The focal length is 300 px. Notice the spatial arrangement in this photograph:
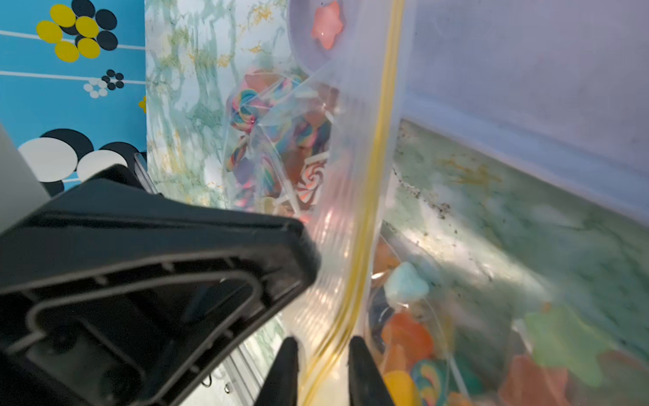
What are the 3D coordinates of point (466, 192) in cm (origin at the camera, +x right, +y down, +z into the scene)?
(6.0, -0.4, 12.7)

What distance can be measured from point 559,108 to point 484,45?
0.033 meters

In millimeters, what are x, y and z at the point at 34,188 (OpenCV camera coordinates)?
(-104, -5, 101)

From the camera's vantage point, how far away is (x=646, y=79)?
0.274 ft

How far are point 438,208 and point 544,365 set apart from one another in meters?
0.063

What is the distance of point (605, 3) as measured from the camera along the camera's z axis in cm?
8.6

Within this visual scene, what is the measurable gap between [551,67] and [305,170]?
11.1cm

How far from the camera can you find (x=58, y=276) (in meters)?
0.065

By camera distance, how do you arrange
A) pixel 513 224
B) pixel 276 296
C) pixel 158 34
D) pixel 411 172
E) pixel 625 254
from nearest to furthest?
pixel 276 296
pixel 625 254
pixel 513 224
pixel 411 172
pixel 158 34

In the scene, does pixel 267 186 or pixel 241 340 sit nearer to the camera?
pixel 241 340

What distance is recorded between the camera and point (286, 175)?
171 mm

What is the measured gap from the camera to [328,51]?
159 millimetres

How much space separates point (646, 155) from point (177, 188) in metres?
0.433

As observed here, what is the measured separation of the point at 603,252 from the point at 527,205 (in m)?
0.024

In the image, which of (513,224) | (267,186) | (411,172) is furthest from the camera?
(267,186)

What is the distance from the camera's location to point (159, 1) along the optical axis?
35.0 centimetres

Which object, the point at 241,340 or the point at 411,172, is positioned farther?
the point at 411,172

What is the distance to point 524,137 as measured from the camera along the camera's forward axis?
10.5 cm

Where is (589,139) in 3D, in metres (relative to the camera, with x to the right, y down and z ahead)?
(0.082, -0.019, 0.094)

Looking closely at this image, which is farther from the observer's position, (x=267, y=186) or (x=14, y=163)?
(x=267, y=186)

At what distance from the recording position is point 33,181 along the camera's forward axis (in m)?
0.101

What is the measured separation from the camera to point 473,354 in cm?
13.6
